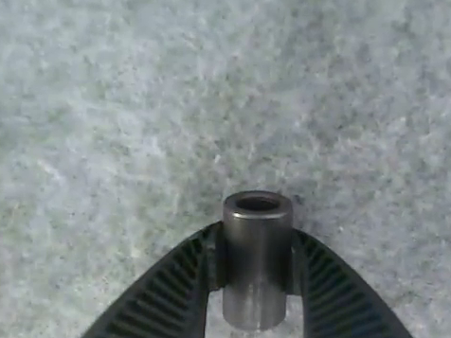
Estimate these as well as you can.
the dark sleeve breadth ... 18 mm
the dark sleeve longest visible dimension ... 37 mm
